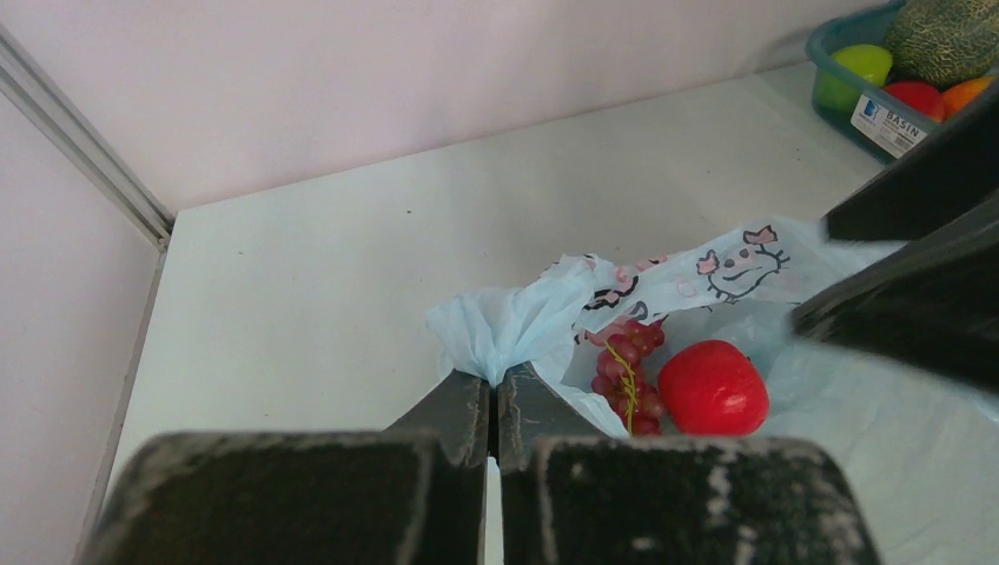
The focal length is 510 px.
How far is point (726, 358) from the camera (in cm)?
36.7
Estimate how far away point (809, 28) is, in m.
0.680
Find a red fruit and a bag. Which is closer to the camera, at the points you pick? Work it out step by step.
Red fruit: at (713, 389), depth ≈ 36.0 cm
Bag: at (904, 426), depth ≈ 40.1 cm
Depths: 36.0 < 40.1
Closer: red fruit
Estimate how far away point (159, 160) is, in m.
0.622
